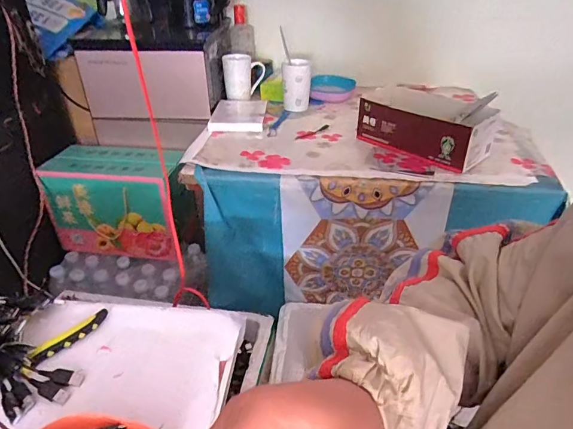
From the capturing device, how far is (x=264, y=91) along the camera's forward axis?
1141mm

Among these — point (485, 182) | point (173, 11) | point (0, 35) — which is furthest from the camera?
point (173, 11)

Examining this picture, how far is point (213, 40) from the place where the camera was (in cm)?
105.7

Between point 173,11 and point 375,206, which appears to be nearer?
point 375,206

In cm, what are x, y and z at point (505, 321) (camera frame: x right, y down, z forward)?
(16.3, 7.9, 31.0)

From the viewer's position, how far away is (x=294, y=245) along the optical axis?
2.885ft

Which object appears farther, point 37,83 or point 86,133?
point 86,133

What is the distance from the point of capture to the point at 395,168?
31.93 inches

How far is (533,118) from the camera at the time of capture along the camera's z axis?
1.422m

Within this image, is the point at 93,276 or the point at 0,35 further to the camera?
the point at 93,276

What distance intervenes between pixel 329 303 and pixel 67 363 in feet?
1.956

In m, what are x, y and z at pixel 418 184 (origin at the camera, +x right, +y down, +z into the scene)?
(0.244, -0.056, 0.771)

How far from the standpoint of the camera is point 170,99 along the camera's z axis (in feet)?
3.190

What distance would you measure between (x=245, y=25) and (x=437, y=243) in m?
0.751

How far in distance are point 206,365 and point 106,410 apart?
0.350ft

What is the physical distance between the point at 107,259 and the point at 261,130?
524mm

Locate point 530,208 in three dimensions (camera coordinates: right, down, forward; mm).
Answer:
(453, -11, 774)

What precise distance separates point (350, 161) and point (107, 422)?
0.619 metres

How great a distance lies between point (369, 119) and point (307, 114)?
0.221 meters

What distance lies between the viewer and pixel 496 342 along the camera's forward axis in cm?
31.9

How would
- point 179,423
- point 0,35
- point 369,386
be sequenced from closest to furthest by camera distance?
point 369,386, point 179,423, point 0,35

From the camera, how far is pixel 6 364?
0.444 m

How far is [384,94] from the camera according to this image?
3.212ft
